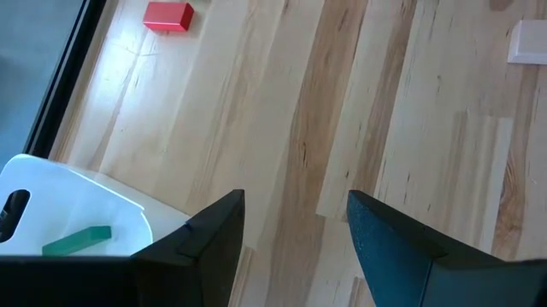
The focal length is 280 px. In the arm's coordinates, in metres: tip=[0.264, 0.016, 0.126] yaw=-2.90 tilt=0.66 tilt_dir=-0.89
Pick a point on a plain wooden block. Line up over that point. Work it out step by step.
Plain wooden block: pixel (528, 35)
Going straight down, the gripper lands at: (338, 214)
Gap right in the image: about 0.151 m
Gap up in the image: about 0.132 m
Image right, in the arm's axes = (cos(yaw), sin(yaw)) = (cos(-2.90), sin(-2.90)) = (-0.971, -0.239)
Image up, in the arm's axes = (-sin(yaw), cos(yaw)) = (0.239, -0.971)
Move = gap right * image right + gap up * image up = 0.151 * (-0.971, -0.239) + 0.132 * (0.239, -0.971) = (-0.115, -0.164) m
Target = tip + move = (0.264, 0.016) + (-0.115, -0.164) = (0.149, -0.148) m
Distance to move = sqrt((-0.115)^2 + (-0.164)^2) = 0.200 m
Lined up already (within 0.02 m)? 0.200 >= 0.02, so no
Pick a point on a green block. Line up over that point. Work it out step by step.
Green block: pixel (94, 234)
Going straight down, the gripper lands at: (338, 214)
Gap right in the image: about -0.256 m
Gap up in the image: about -0.020 m
Image right, in the arm's axes = (cos(yaw), sin(yaw)) = (cos(-2.90), sin(-2.90)) = (-0.971, -0.239)
Image up, in the arm's axes = (-sin(yaw), cos(yaw)) = (0.239, -0.971)
Move = gap right * image right + gap up * image up = -0.256 * (-0.971, -0.239) + (-0.020) * (0.239, -0.971) = (0.244, 0.081) m
Target = tip + move = (0.264, 0.016) + (0.244, 0.081) = (0.508, 0.097) m
Distance to move = sqrt(0.244^2 + 0.081^2) = 0.257 m
Lined up already (within 0.02 m)? 0.257 >= 0.02, so no
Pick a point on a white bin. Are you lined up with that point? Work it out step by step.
White bin: pixel (79, 200)
Going straight down, the gripper lands at: (338, 214)
Gap right in the image: about -0.303 m
Gap up in the image: about 0.018 m
Image right, in the arm's axes = (cos(yaw), sin(yaw)) = (cos(-2.90), sin(-2.90)) = (-0.971, -0.239)
Image up, in the arm's axes = (-sin(yaw), cos(yaw)) = (0.239, -0.971)
Move = gap right * image right + gap up * image up = -0.303 * (-0.971, -0.239) + 0.018 * (0.239, -0.971) = (0.299, 0.055) m
Target = tip + move = (0.264, 0.016) + (0.299, 0.055) = (0.563, 0.071) m
Distance to move = sqrt(0.299^2 + 0.055^2) = 0.304 m
Lined up (within 0.02 m)? 0.304 >= 0.02, so no
